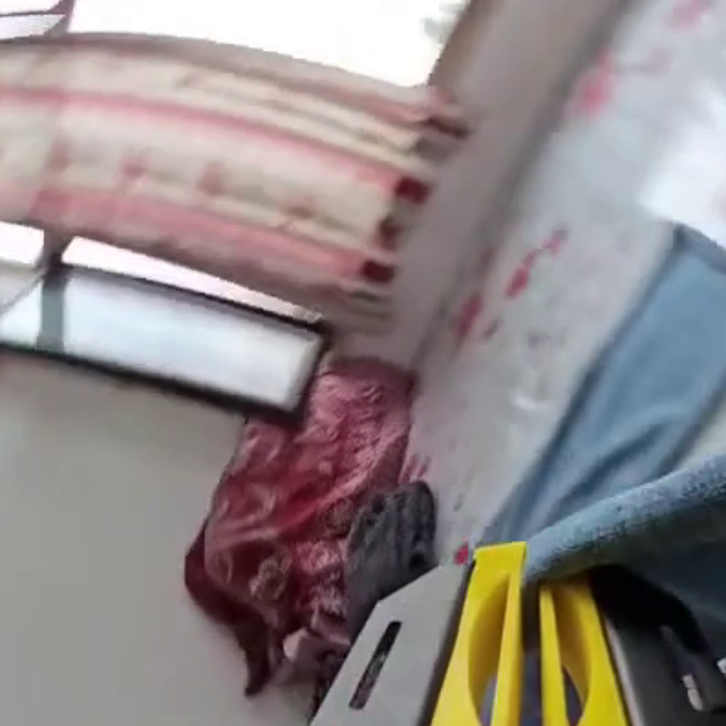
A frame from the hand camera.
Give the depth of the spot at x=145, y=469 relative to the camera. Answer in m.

2.22 m

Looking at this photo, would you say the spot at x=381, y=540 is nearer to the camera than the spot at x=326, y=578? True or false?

True

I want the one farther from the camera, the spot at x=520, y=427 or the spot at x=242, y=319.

The spot at x=242, y=319

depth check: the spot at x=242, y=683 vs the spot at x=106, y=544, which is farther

The spot at x=106, y=544

